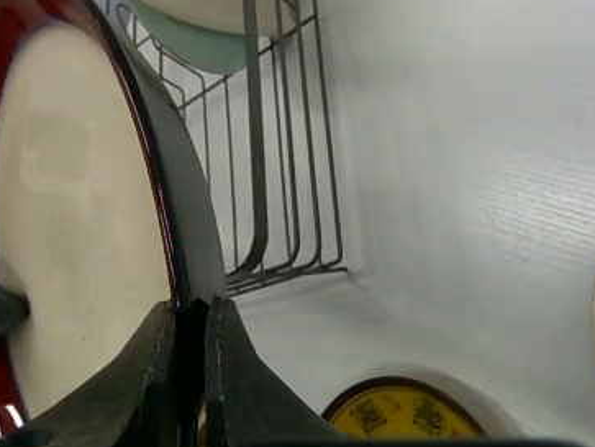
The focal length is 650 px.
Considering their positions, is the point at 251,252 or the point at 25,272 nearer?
the point at 25,272

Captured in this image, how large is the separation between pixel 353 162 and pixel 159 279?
0.30m

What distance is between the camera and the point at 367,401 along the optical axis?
40.6 cm

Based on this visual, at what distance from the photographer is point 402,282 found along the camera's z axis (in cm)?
41.4

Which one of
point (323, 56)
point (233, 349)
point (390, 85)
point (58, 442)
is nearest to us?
point (58, 442)

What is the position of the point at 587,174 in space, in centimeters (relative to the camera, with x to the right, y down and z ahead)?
(14.5, -2.5, 34.5)

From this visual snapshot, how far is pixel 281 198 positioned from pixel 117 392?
0.42 meters

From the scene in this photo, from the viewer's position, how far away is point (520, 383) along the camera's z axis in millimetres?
350

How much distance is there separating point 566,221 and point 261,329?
238 millimetres

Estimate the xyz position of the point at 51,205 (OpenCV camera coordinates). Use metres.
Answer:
(-0.088, -0.006, 0.223)

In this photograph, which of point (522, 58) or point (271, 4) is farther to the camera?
point (271, 4)

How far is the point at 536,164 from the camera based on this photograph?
365mm

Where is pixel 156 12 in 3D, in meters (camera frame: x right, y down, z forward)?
(-0.085, -0.127, 0.381)

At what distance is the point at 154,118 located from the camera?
13.8cm

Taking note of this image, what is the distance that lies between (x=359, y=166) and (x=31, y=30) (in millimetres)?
278

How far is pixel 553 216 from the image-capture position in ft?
1.16

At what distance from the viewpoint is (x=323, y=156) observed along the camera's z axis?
18.87 inches

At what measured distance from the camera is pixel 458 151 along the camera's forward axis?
401 mm

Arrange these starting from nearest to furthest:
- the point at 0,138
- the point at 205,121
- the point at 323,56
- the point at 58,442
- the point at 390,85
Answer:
1. the point at 58,442
2. the point at 0,138
3. the point at 390,85
4. the point at 323,56
5. the point at 205,121

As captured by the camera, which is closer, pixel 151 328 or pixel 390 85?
pixel 151 328

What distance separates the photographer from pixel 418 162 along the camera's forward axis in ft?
1.38

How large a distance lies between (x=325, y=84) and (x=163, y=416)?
0.43 meters

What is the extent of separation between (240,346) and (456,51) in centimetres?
34.6
